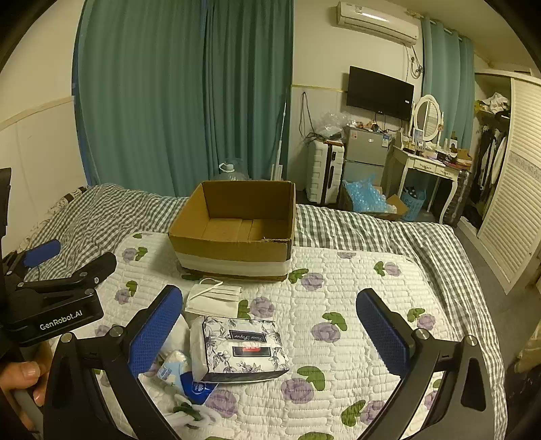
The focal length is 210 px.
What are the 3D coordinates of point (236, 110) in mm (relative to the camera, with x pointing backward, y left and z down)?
(-1962, 358, -1240)

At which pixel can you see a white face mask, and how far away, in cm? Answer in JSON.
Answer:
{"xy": [213, 296], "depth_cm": 32.0}

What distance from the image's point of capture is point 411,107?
1.53 m

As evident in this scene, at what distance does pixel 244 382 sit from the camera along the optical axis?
232 mm

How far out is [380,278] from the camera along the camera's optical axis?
1.289 ft

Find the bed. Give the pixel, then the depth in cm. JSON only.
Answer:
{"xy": [355, 223], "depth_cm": 56.2}

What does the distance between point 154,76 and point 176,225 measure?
56.25 inches

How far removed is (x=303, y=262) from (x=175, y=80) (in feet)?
5.82

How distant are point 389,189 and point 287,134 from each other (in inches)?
48.71

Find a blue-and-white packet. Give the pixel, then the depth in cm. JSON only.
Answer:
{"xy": [189, 376], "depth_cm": 20.2}

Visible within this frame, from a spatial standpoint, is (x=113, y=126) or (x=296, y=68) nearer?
(x=113, y=126)

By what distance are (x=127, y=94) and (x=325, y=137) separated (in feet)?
5.12

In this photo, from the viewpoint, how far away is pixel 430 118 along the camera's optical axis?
151.3cm

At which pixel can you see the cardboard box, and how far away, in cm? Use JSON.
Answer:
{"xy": [233, 233], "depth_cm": 49.1}

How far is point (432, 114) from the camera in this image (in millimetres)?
1476

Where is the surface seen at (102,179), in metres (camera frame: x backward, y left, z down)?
(-0.873, 0.941, -0.271)

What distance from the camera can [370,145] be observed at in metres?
1.58

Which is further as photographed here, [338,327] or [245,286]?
[245,286]

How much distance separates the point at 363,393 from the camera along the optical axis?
210 millimetres

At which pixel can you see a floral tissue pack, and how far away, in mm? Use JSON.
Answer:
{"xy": [238, 349], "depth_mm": 215}

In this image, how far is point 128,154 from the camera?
3.437 ft

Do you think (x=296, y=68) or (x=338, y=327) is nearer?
(x=338, y=327)
